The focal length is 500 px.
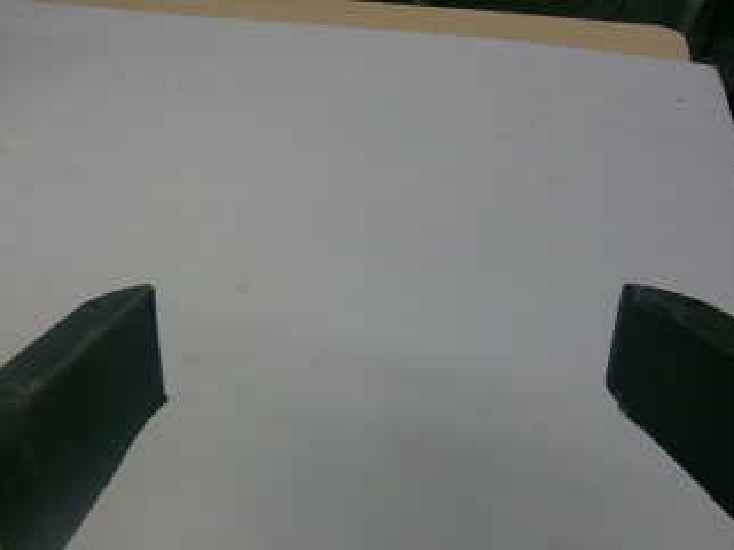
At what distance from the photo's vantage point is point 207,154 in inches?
12.51

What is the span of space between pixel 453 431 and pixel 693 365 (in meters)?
0.135

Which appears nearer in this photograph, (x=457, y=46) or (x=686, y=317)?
(x=686, y=317)

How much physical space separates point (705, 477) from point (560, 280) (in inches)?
7.01

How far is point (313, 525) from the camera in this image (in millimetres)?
179

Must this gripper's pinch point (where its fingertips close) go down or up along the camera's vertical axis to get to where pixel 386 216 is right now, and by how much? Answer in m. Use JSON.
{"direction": "up", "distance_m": 0.039}

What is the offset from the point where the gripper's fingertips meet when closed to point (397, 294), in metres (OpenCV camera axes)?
(0.013, 0.003, 0.130)

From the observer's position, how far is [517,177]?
0.293m

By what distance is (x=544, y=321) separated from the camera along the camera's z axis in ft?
0.759

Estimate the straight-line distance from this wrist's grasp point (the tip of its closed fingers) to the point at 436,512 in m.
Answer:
0.107

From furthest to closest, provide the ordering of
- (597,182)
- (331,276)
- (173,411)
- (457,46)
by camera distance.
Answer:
(457,46) > (597,182) > (331,276) > (173,411)

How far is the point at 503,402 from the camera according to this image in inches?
8.17

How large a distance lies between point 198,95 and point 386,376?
27.2cm

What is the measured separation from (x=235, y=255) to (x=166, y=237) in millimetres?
45

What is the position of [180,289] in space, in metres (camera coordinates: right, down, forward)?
(-0.095, 0.008, 0.247)

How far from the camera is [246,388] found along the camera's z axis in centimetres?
21.3

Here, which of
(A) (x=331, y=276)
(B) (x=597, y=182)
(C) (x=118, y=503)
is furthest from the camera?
(B) (x=597, y=182)

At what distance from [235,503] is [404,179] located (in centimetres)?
19.4

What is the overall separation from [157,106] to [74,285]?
0.560 ft

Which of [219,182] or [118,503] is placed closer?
[118,503]

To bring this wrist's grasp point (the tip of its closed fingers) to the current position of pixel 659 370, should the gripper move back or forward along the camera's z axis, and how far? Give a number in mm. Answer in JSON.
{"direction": "back", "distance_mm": 31}

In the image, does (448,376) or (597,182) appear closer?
(448,376)

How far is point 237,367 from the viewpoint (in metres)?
0.219

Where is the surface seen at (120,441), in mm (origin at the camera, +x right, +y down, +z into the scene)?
(-38, 26, 75)

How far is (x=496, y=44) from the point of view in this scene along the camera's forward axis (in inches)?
15.32

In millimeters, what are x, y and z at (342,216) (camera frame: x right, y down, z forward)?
(-14, -33, 278)

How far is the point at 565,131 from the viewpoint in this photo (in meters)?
0.319
